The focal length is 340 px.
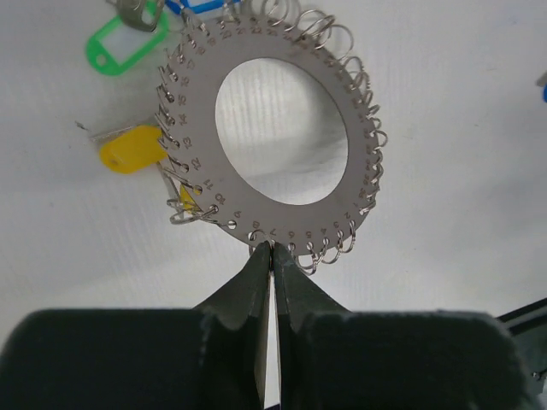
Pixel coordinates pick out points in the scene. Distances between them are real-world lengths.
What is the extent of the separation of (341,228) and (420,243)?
0.440 ft

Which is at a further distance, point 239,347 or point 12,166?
point 12,166

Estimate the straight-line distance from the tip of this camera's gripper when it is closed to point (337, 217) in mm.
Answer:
68

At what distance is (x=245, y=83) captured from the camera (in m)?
0.206

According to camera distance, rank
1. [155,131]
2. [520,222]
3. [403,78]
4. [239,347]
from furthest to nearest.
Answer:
[520,222] > [403,78] > [155,131] > [239,347]

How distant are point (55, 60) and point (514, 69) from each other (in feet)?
1.068

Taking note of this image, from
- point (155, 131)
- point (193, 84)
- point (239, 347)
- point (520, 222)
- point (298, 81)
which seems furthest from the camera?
point (520, 222)

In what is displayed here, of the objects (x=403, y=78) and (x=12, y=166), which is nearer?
(x=12, y=166)

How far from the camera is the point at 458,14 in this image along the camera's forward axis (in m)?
0.237

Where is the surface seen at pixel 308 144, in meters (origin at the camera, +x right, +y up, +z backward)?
(0.023, 0.046, -0.233)

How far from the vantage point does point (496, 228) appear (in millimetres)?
327

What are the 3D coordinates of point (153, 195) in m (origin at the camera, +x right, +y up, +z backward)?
(-0.077, 0.010, -0.211)

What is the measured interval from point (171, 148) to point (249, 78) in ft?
0.244

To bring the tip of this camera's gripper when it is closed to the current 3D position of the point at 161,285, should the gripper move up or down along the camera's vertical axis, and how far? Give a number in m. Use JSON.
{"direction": "down", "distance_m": 0.036}

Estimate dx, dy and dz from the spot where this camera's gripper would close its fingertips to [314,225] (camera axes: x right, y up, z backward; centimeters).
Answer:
(2.4, 0.8, -4.8)

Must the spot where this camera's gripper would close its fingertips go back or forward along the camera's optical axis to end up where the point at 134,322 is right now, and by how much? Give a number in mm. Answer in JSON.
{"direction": "back", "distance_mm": 116}

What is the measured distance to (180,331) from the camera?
0.033 m

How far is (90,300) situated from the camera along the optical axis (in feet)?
0.723

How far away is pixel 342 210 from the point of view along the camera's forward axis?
20.6cm

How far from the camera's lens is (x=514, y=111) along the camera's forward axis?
0.284m

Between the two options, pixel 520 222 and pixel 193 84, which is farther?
pixel 520 222

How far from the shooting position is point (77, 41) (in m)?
0.172

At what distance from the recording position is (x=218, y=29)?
172 millimetres

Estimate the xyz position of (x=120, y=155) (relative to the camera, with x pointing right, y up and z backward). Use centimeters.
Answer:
(-8.7, 3.1, -18.8)

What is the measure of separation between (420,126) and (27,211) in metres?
0.271

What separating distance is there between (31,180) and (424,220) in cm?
28.9
